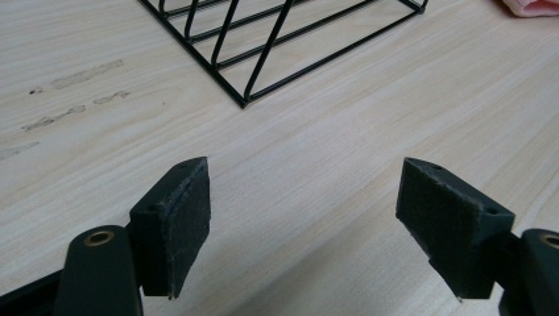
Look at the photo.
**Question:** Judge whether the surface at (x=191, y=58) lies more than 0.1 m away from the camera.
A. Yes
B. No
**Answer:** A. Yes

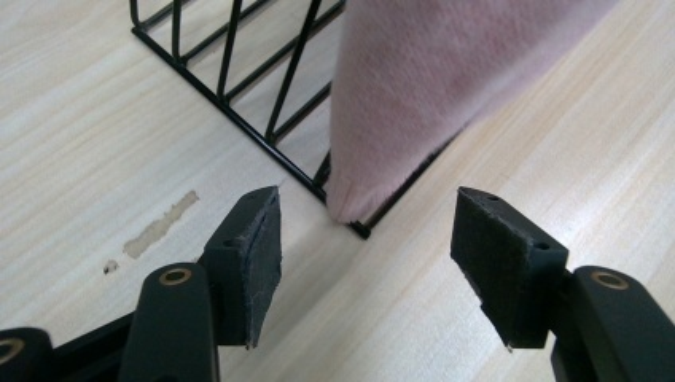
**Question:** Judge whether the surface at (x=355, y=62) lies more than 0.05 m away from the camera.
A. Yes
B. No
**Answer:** A. Yes

